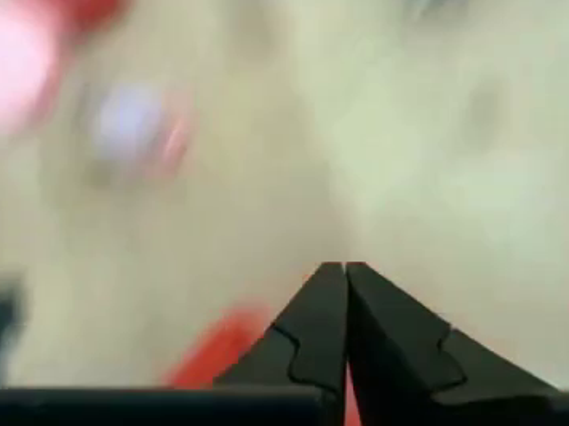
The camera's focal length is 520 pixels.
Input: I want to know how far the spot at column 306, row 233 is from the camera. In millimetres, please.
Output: Approx. 231 millimetres.
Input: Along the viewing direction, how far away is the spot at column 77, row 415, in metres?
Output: Approx. 0.036 metres.
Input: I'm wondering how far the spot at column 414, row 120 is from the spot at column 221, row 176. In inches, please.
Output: Approx. 3.6 inches.
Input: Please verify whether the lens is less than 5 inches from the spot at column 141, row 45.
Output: No.
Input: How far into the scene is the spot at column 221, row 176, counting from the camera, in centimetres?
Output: Approx. 24.1 centimetres.
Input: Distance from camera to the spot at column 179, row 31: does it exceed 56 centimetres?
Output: No.
